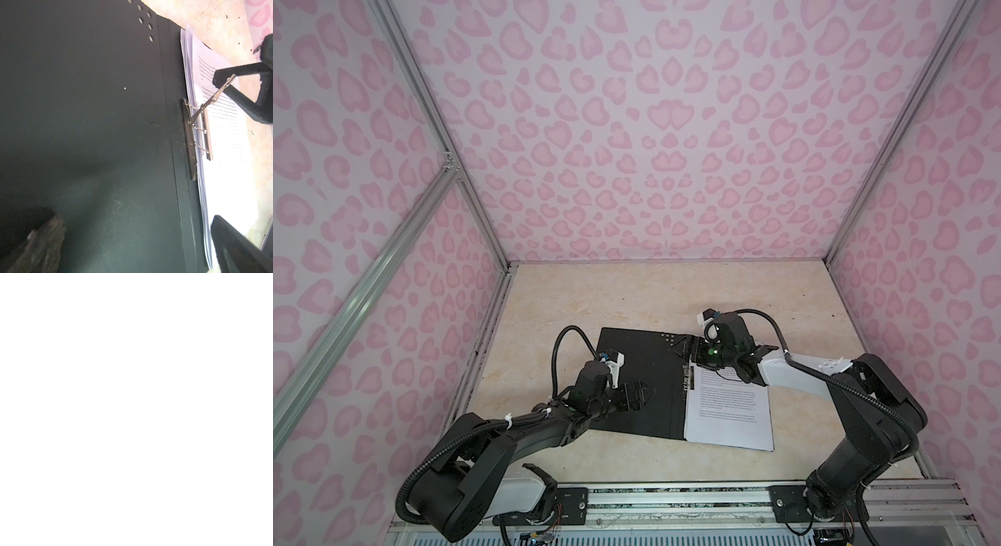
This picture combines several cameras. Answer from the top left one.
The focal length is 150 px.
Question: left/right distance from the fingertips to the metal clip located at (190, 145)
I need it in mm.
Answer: Right: 72 mm.

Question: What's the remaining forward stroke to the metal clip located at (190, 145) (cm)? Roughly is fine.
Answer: Around 11 cm.

